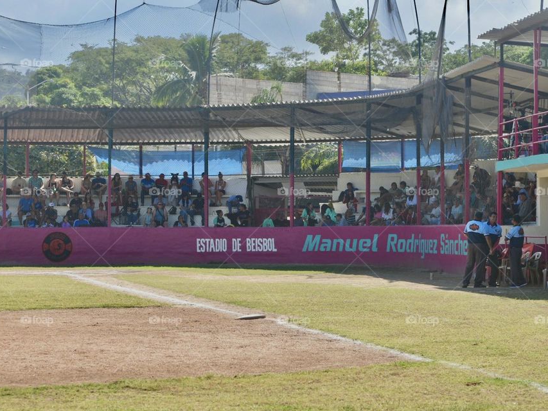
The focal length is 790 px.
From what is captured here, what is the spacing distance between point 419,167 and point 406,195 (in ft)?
4.10

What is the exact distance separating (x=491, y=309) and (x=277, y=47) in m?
20.9

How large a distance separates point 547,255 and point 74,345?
48.3 ft

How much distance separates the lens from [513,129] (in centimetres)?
2258

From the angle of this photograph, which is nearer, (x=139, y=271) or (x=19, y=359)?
(x=19, y=359)

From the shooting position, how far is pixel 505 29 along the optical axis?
2177 cm

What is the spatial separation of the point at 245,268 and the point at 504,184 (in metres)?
9.99

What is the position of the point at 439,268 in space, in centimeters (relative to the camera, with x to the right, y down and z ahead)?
(561, 213, 2690)

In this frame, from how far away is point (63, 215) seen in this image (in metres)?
34.5

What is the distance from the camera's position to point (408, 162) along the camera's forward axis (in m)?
37.1

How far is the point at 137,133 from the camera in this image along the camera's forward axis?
1449 inches

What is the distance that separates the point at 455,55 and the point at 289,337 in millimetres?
62602

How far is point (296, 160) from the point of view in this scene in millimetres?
56238

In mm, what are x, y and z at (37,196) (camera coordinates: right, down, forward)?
(-10283, -377, 34597)

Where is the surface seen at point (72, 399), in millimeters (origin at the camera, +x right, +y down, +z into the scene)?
(-1784, 1719, 7033)

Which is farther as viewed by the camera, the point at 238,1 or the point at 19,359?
the point at 238,1

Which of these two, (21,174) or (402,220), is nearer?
(402,220)

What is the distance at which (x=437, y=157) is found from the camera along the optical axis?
3177 centimetres

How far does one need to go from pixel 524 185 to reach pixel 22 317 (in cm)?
1666

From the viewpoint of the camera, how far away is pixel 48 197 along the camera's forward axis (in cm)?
3535

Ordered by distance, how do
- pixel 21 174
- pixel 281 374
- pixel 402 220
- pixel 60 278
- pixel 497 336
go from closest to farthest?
1. pixel 281 374
2. pixel 497 336
3. pixel 60 278
4. pixel 402 220
5. pixel 21 174

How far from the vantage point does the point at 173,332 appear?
1144cm

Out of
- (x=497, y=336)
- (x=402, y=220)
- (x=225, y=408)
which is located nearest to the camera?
(x=225, y=408)
